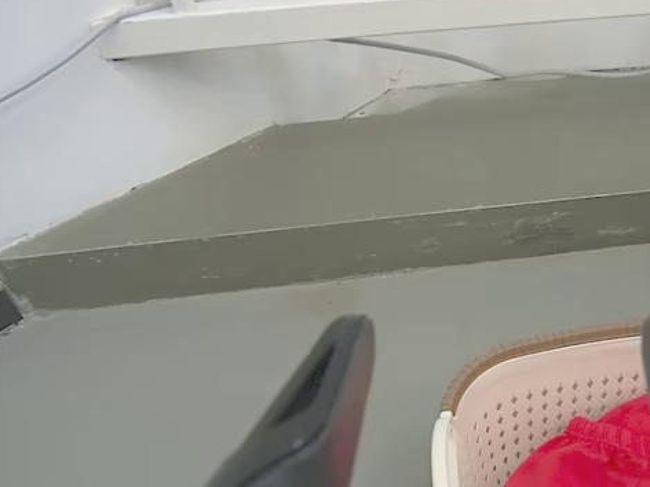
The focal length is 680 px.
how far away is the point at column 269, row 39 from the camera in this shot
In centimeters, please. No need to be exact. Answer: Approximately 77 centimeters.
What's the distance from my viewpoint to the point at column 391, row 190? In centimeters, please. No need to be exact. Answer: Somewhere near 79 centimeters.
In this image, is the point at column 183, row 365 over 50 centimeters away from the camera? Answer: yes
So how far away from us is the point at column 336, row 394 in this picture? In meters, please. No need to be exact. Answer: 0.09 meters from the camera.
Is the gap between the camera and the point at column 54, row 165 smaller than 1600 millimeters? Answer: yes
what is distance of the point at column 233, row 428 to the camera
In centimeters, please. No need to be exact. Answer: That's 65 centimeters.
